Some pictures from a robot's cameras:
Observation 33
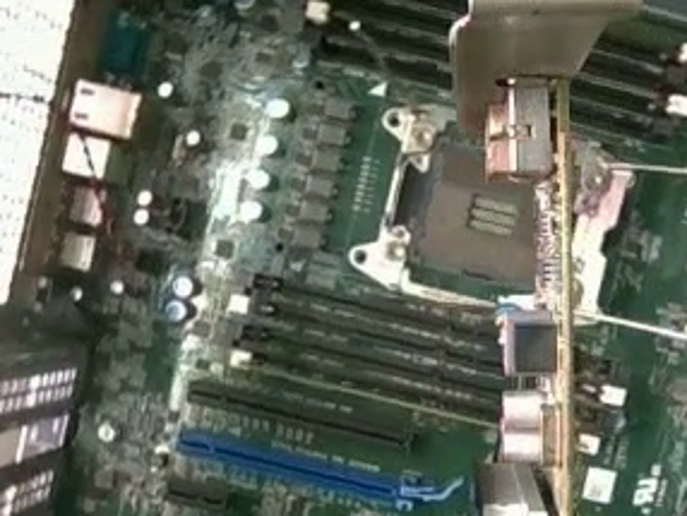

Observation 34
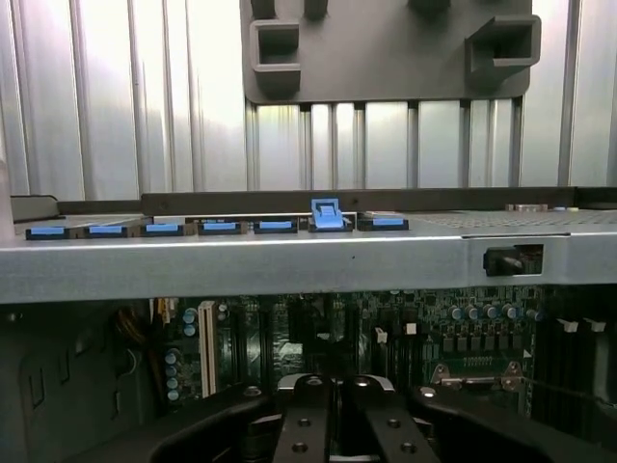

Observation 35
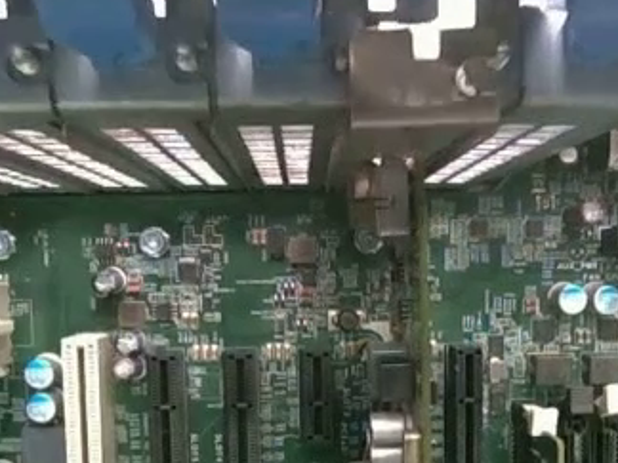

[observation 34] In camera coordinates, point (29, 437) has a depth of 5.8in.
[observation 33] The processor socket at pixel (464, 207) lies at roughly 14.9in from the camera.
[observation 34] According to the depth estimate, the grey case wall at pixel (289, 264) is 4.6in from the camera.
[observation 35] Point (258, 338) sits 8.2in from the camera.
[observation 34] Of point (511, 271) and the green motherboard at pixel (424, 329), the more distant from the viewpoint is the green motherboard at pixel (424, 329).
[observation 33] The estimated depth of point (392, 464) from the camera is 14.8in.
